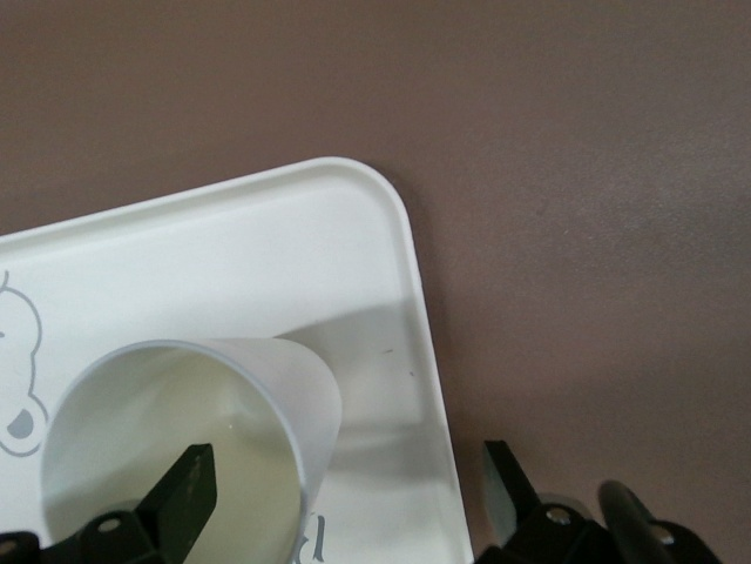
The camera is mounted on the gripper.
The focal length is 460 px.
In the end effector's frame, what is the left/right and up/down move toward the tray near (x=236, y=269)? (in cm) left: 5.2cm / up: 6.1cm
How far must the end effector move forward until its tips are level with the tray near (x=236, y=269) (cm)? around 4.6cm
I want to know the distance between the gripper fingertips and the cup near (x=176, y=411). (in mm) around 68mm
